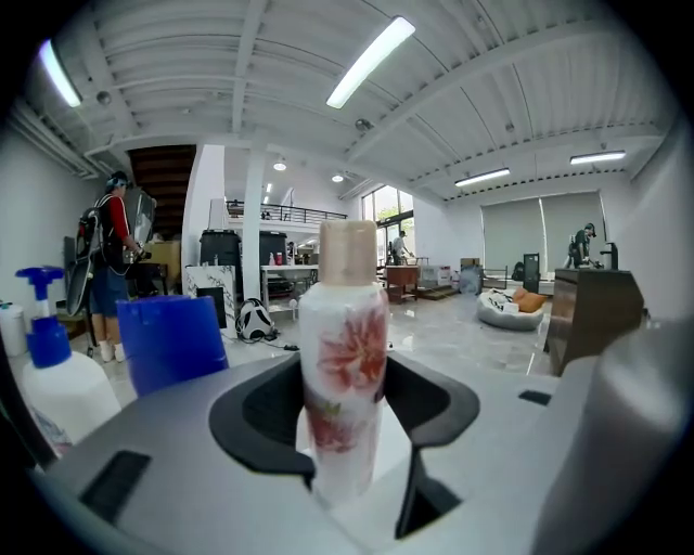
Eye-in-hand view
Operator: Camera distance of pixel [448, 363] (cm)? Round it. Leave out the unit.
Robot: 108
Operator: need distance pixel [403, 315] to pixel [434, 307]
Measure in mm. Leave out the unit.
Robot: 834
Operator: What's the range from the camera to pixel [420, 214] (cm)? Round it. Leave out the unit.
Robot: 543
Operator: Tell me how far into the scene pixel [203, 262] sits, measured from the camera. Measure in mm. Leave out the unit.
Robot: 1791
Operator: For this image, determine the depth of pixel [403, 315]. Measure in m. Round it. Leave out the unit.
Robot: 2.41
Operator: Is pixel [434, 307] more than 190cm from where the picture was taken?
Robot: yes
